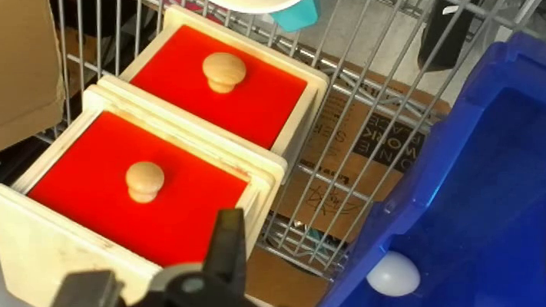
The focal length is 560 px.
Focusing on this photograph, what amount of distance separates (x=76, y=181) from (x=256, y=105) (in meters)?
0.142

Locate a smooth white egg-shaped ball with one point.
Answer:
(392, 273)

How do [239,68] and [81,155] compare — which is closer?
[81,155]

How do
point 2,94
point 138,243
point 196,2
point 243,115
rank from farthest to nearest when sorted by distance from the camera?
point 2,94
point 196,2
point 243,115
point 138,243

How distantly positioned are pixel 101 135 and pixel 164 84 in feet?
0.207

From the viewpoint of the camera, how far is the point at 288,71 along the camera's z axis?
45.9 centimetres

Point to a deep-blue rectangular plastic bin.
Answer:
[499, 220]

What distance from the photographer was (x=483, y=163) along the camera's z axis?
44.5 centimetres

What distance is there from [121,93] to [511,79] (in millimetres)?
256

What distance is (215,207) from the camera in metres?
0.376

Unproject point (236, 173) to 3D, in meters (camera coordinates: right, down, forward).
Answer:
(-0.025, 0.014, 0.394)

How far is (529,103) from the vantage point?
0.394 m

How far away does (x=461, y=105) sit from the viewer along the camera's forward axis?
0.329 m

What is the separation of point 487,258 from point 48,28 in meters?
0.455

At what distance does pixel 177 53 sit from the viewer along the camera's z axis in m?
0.446

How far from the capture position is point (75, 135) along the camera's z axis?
0.385m

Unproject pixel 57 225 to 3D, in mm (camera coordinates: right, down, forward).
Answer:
(-126, 42, 335)

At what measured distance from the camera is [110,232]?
1.141ft

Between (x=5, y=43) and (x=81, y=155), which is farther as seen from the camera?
(x=5, y=43)
